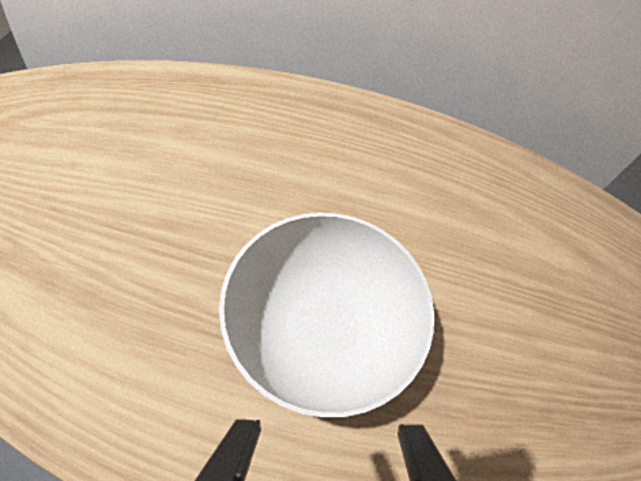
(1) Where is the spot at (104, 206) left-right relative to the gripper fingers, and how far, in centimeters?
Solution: 23.6 cm to the left
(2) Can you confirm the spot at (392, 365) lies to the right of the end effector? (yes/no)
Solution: Yes
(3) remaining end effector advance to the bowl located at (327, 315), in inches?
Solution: 6.5 in
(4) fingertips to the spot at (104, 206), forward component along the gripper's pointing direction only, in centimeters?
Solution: 19.9 cm
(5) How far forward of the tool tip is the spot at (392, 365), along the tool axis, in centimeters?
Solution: 12.7 cm
